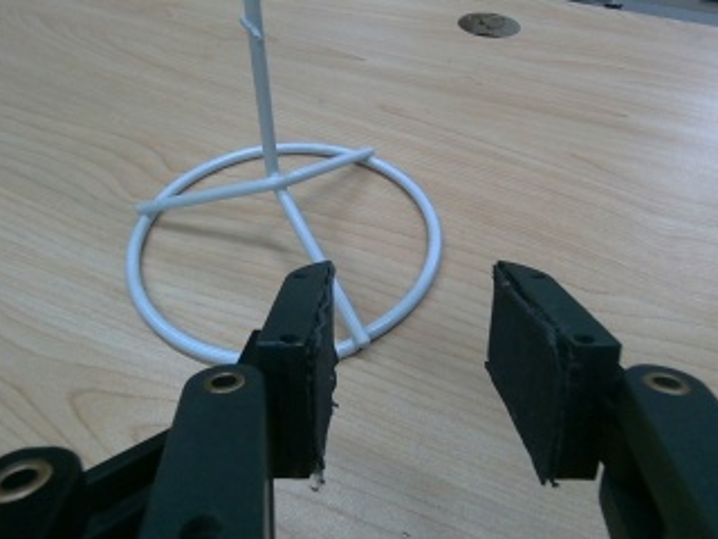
[request] Which is at a greater distance from the camera, the spot at <387, 236> or the spot at <575, 459>?
[reply] spot at <387, 236>
[request] I'm trying to tell which is farther from the camera, the spot at <357, 281> or the spot at <530, 95>.
[reply] spot at <530, 95>
[request] How much farther away does the spot at <680, 254> sit than the spot at <400, 510>? [cm] Just the number.
[reply] 7.0
[request] How far into the scene is the spot at <425, 129>, counting from the camera? [cm] Just the number.
[reply] 27.9
